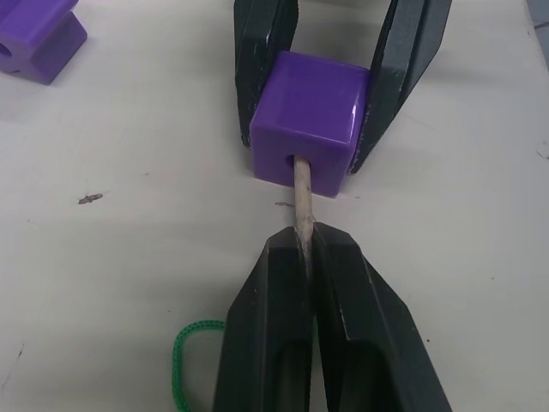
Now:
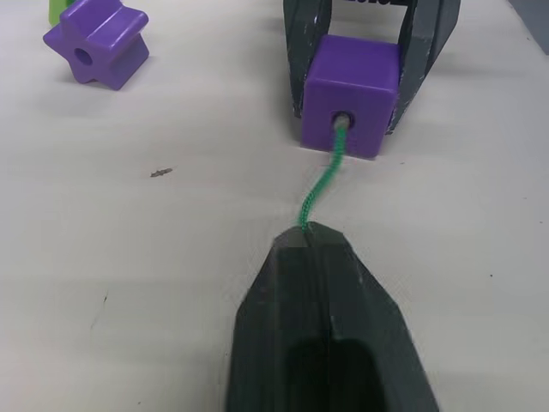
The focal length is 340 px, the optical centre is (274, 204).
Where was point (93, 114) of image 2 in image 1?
[17, 117]
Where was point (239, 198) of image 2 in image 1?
[173, 238]
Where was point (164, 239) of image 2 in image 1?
[86, 286]
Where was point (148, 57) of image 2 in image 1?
[86, 40]
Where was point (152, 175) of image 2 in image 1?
[80, 201]
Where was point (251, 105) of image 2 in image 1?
[200, 114]
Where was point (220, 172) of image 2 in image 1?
[156, 203]
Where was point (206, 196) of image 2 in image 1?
[137, 233]
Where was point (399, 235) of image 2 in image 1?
hidden
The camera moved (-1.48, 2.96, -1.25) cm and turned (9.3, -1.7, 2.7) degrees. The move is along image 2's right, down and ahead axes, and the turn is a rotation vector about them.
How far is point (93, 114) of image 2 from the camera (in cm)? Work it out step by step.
In image 1: (17, 117)
Lens distortion: small
Without the rotation = (17, 117) rotated by (-9.3, 1.7, -2.7) degrees = (36, 186)
Disparity in y = 186 − 114 = 72 px
Pixels from centre = 186 − 204 = -18 px
Depth = (focal length × move down − pixels from centre × move ahead) / disparity = (340 × 2.96 − (-18) × (-1.25)) / 72 = (1006.4 − 22.5) / 72 = 983.9 / 72 = 13.7 cm
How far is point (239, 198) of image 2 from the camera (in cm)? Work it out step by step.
In image 1: (173, 238)
Lens distortion: small
Without the rotation = (173, 238) rotated by (-9.3, 1.7, -2.7) degrees = (184, 299)
Disparity in y = 299 − 198 = 101 px
Pixels from centre = 299 − 204 = 95 px
Depth = (focal length × move down − pixels from centre × move ahead) / disparity = (340 × 2.96 − 95 × (-1.25)) / 101 = (1006.4 − (-118.75)) / 101 = 1125.15 / 101 = 11.1 cm
